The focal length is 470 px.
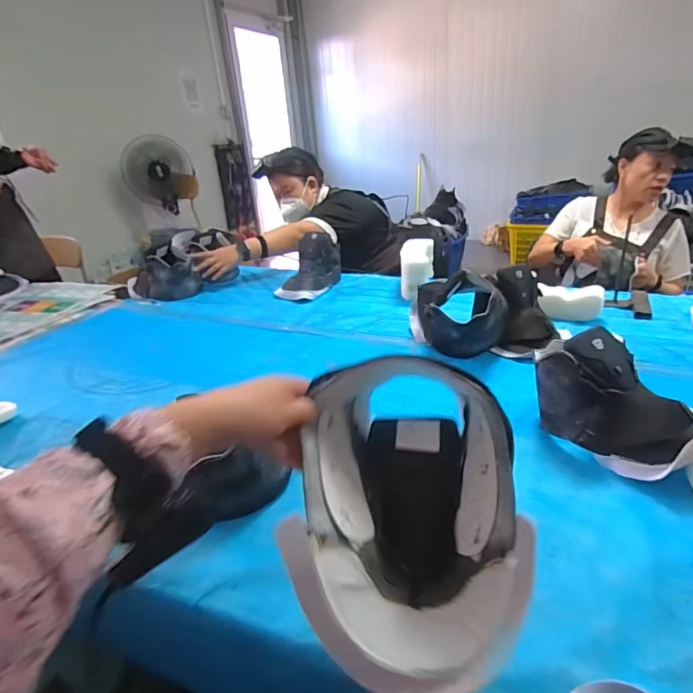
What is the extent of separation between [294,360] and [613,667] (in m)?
0.822

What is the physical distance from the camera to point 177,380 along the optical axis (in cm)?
111.7

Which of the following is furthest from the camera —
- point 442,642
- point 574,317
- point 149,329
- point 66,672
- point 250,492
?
point 149,329

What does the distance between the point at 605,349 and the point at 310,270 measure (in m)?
0.965

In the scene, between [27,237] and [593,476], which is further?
[27,237]

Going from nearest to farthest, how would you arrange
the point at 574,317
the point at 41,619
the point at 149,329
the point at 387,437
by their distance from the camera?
the point at 41,619, the point at 387,437, the point at 574,317, the point at 149,329

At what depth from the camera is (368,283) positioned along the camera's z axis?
60.16 inches

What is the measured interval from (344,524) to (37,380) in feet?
3.410

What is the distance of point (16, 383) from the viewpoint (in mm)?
1143

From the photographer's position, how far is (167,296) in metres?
1.640

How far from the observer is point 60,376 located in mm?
1159

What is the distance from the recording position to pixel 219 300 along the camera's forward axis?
151.9 centimetres

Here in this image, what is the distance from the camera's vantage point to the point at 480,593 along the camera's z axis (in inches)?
14.43

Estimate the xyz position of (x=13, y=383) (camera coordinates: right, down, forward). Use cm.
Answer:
(-74.7, 8.6, 114.3)

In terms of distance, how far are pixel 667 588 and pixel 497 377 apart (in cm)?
48.5

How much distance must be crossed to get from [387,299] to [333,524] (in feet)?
3.465

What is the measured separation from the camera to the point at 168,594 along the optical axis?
0.588 m

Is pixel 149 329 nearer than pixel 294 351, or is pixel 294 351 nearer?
pixel 294 351

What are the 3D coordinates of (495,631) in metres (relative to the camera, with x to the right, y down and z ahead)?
(0.114, 0.217, 0.345)

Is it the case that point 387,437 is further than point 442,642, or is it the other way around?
point 387,437

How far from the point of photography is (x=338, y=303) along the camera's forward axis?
1379 millimetres

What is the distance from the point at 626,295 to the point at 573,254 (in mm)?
358

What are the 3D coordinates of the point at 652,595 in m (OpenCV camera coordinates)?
(0.330, 0.269, 0.474)
